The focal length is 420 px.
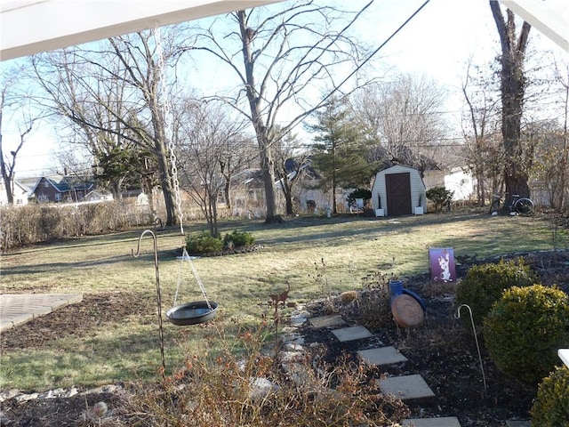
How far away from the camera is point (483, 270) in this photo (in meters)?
3.44

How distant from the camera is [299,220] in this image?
59.7 feet

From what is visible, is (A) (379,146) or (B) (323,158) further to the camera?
(A) (379,146)

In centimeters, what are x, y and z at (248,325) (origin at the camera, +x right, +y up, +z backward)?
(-39, -119, -447)

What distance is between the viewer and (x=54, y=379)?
3523mm

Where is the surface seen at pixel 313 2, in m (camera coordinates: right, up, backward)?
(1.01, 7.38, -14.61)

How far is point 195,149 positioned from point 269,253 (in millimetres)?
4515

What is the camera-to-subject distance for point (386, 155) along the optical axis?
22.9 m

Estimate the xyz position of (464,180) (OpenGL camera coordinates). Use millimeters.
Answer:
(10058, 1863, -23344)

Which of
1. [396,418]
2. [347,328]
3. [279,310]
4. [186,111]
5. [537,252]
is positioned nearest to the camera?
[396,418]

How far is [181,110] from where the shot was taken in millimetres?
14328

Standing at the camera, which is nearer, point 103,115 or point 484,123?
point 484,123

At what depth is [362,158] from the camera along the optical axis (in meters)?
19.0

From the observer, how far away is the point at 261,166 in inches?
688

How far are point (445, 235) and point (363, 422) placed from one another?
8.96 m

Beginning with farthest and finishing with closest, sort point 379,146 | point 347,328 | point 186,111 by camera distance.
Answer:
point 379,146 → point 186,111 → point 347,328

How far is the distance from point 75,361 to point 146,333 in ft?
2.67

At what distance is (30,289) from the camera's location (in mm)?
7520

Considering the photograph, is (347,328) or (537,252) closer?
(347,328)

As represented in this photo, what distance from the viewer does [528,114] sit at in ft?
44.4

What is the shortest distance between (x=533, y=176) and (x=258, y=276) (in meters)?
10.1

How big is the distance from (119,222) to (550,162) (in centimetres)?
1693

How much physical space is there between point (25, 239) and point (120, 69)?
26.2 feet
